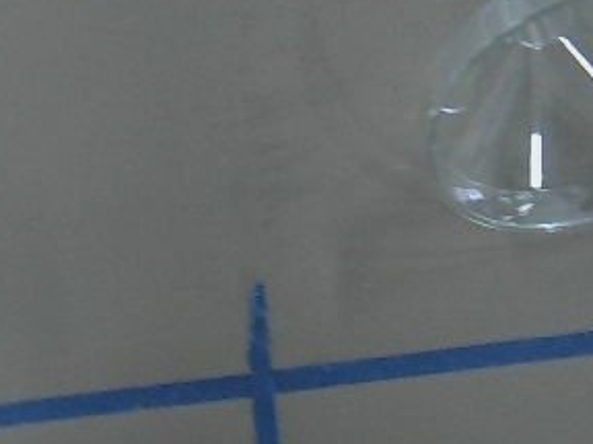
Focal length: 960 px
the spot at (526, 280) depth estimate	377 mm
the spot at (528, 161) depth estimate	386 mm
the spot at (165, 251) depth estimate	386 mm
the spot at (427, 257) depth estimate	381 mm
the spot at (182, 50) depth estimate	401 mm
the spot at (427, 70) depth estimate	395 mm
